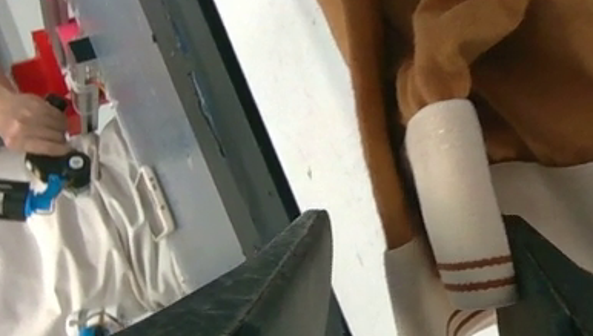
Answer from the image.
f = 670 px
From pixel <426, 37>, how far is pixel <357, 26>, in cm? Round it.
3 cm.
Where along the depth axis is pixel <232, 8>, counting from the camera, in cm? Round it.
35 cm.
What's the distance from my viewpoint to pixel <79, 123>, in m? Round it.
1.23 m.
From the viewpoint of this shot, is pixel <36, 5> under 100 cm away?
No.
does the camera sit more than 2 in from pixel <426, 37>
Yes.
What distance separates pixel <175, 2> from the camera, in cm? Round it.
45 cm.
